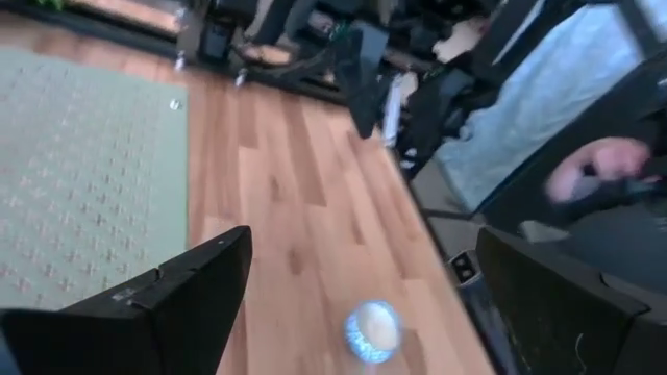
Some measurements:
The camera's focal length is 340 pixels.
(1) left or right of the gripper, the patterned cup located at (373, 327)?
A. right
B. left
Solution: A
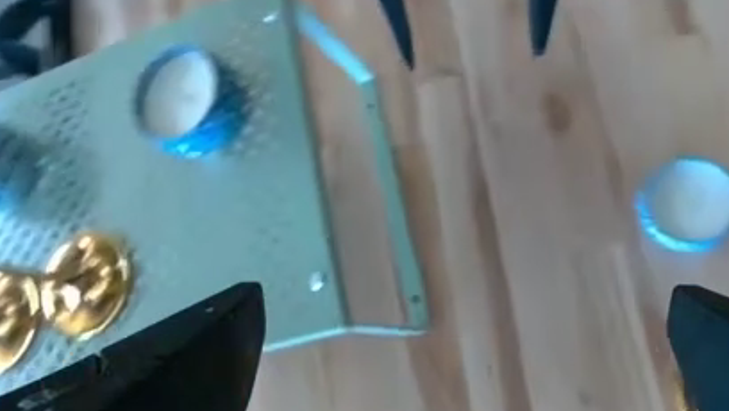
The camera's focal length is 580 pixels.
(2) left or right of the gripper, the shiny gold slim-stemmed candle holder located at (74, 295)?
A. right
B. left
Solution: B
